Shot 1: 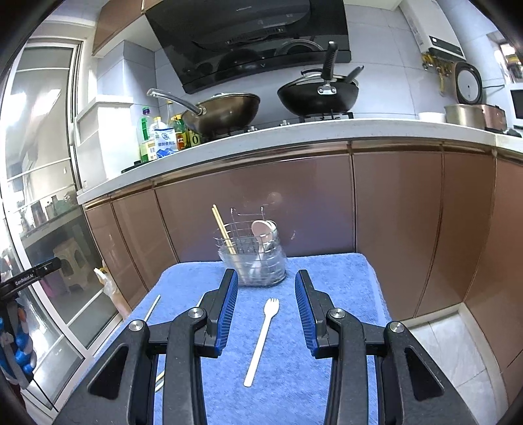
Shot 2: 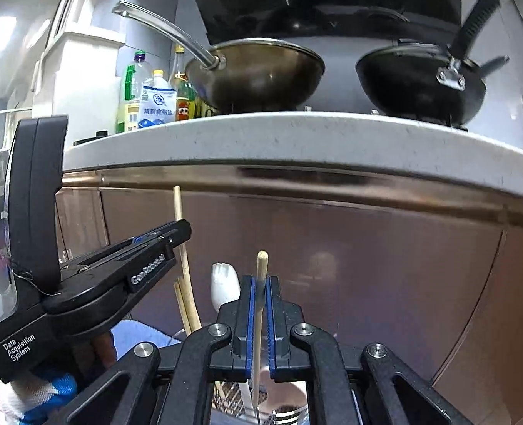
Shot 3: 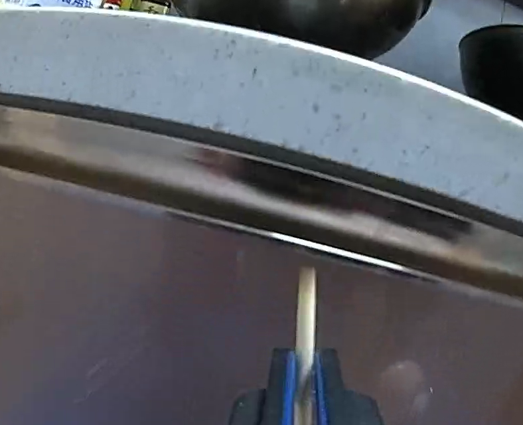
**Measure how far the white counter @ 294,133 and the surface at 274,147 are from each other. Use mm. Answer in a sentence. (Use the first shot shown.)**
The white counter @ 294,133 and the surface at 274,147 are 56 millimeters apart.

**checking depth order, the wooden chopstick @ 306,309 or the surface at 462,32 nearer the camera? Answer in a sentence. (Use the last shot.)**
Between the surface at 462,32 and the wooden chopstick @ 306,309, the nearer to the camera turns out to be the wooden chopstick @ 306,309.

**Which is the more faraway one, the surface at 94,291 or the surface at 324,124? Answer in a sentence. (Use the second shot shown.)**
For the surface at 94,291 versus the surface at 324,124, the deeper object is the surface at 324,124.

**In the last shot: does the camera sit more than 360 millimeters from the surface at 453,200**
No

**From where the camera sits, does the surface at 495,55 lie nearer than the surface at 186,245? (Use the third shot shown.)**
No

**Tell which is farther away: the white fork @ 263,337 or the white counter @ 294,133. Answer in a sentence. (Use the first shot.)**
Between the white fork @ 263,337 and the white counter @ 294,133, the object deeper in the scene is the white counter.

